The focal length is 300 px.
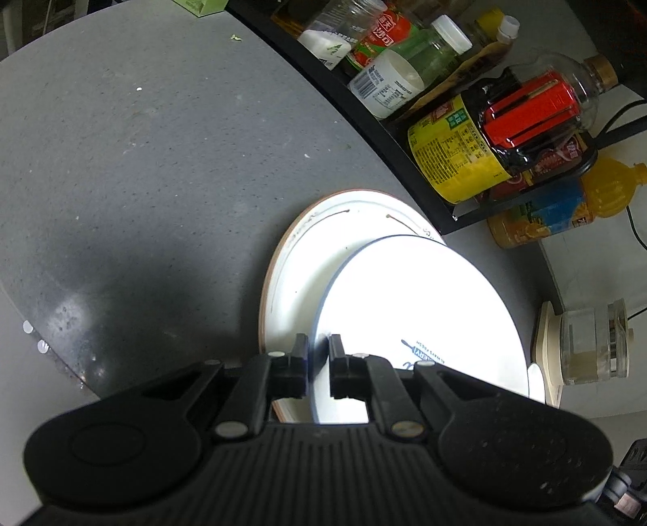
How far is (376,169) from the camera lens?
0.273 meters

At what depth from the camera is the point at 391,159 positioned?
0.275 meters

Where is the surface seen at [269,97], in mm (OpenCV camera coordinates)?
(-43, -144, 220)

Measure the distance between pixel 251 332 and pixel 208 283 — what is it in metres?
0.038

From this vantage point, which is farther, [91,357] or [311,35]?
[311,35]

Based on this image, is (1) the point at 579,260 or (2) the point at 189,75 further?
(1) the point at 579,260

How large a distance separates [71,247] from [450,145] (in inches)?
11.55

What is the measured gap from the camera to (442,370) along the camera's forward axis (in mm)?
90

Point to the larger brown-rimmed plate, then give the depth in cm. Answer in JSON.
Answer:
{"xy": [299, 259], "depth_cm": 16.6}

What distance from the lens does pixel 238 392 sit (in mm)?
75

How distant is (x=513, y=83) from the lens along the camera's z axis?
0.185 m

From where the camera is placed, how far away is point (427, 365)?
0.312 ft

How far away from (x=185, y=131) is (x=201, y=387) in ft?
0.556

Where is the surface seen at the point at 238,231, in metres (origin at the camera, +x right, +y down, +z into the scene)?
(-0.051, -0.023, 0.181)

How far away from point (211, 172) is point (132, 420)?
161 mm

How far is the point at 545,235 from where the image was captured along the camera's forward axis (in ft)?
1.145

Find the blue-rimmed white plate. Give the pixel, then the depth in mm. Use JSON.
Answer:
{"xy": [424, 307], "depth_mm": 214}

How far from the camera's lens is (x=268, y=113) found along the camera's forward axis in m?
0.216
